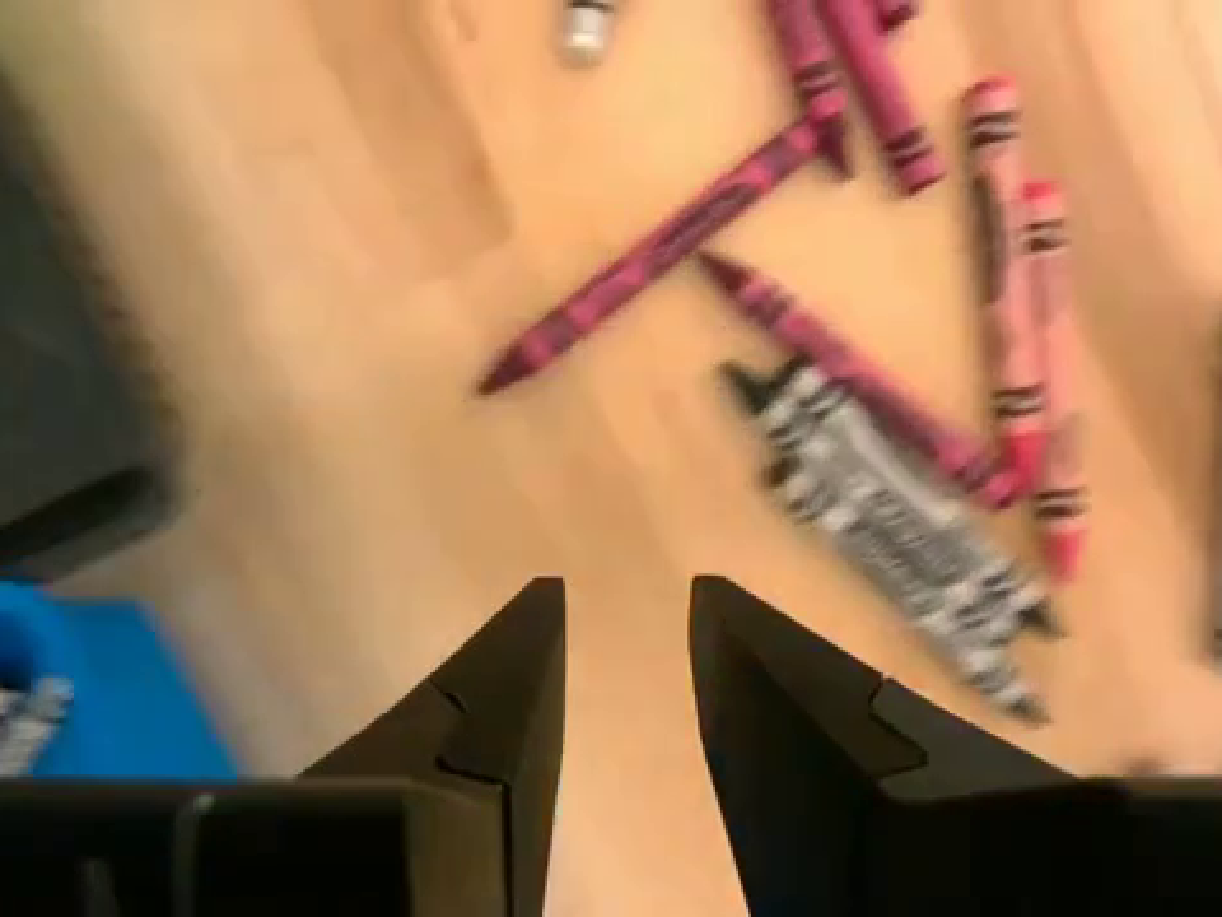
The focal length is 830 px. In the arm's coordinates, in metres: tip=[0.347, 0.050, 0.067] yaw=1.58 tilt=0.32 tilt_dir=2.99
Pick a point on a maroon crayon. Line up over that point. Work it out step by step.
Maroon crayon: pixel (645, 255)
Where the gripper would land: (587, 533)
Gap right in the image: about 0.012 m
Gap up in the image: about 0.061 m
Image right, in the arm's axes = (cos(yaw), sin(yaw)) = (cos(1.58), sin(1.58)) = (-0.009, 1.000)
Image up, in the arm's axes = (-sin(yaw), cos(yaw)) = (-1.000, -0.009)
Move = gap right * image right + gap up * image up = 0.012 * (-0.009, 1.000) + 0.061 * (-1.000, -0.009) = (-0.061, 0.011) m
Target = tip + move = (0.347, 0.050) + (-0.061, 0.011) = (0.286, 0.061) m
Length of the move = sqrt((-0.061)^2 + 0.011^2) = 0.062 m
Lined up before moving (within 0.02 m)? 0.062 >= 0.02, so no
